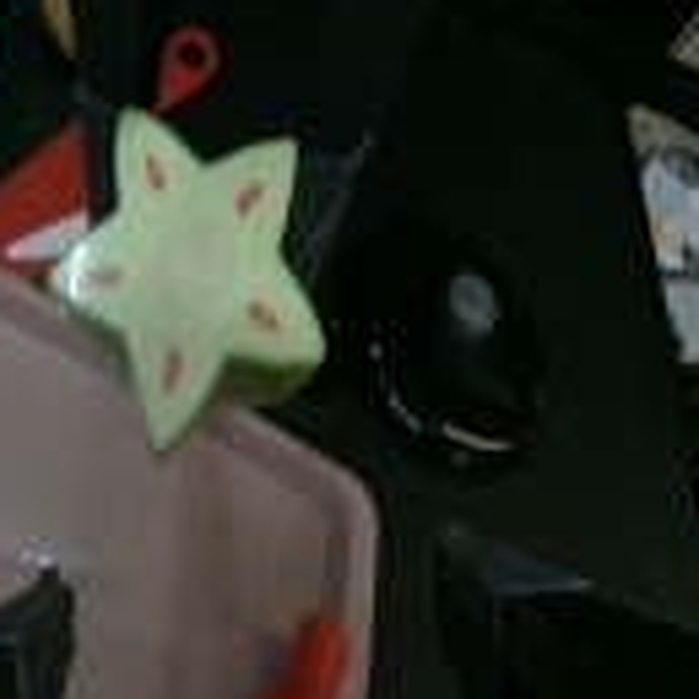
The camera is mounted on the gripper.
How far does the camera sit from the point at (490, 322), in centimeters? approx. 41.2 centimeters
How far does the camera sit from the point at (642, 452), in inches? approx. 17.4 inches
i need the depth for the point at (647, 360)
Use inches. approx. 18.9 inches
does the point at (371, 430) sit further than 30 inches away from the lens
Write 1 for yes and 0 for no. 0
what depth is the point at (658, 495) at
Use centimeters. approx. 43.5 centimeters
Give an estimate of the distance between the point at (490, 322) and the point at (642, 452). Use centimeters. approx. 9.8 centimeters
